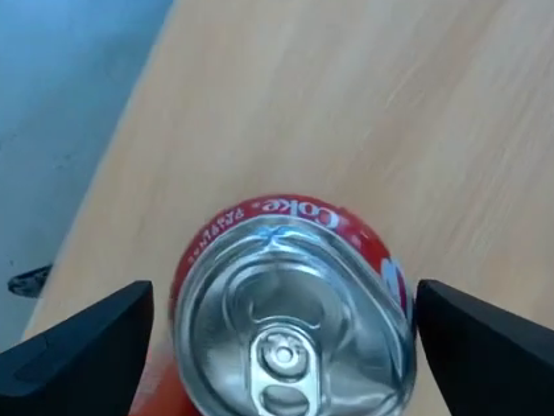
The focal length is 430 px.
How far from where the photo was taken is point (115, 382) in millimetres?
81

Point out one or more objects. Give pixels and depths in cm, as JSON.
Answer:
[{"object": "red can", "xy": [296, 330], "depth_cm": 9.9}]

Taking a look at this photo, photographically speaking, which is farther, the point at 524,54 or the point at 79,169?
the point at 79,169

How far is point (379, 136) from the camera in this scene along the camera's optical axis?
0.717 feet

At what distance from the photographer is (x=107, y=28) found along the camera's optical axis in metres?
1.176

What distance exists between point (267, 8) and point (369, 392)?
0.187 metres

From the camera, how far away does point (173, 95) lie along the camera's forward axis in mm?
218

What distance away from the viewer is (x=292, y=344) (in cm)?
9.8

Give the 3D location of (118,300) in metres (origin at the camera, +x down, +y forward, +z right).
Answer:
(0.020, 0.089, -0.034)

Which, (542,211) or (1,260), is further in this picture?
(1,260)

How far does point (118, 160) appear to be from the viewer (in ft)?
0.719

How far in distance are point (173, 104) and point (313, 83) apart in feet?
0.235

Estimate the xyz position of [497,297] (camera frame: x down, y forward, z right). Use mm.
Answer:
(76, 372, 185)

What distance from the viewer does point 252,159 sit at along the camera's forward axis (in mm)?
219

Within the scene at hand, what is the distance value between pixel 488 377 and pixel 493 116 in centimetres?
17.0

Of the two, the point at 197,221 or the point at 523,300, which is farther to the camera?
the point at 523,300

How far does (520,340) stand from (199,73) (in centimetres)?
18.8

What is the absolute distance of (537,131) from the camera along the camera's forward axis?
21.8 centimetres
